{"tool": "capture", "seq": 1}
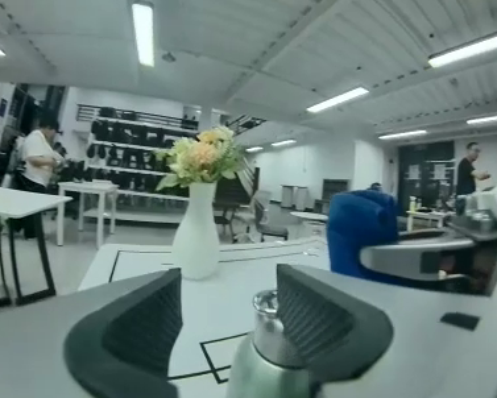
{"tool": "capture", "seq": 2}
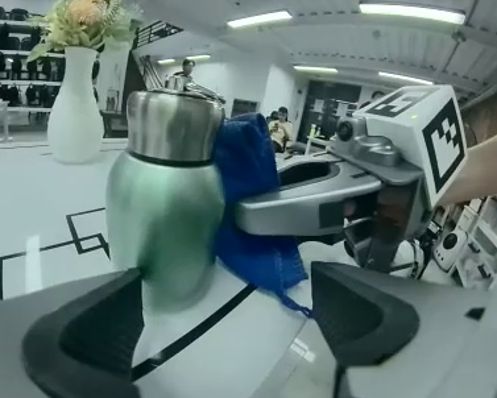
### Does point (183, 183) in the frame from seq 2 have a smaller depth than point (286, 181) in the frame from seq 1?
Yes

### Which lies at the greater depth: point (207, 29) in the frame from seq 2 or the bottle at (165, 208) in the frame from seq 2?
Point (207, 29) in the frame from seq 2

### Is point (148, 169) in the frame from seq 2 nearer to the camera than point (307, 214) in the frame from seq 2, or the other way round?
Point (148, 169) in the frame from seq 2

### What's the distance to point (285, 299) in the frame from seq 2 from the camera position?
Roughly 15 centimetres

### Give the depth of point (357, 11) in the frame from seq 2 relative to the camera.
Roughly 194 centimetres

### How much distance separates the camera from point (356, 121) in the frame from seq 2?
Roughly 15 centimetres

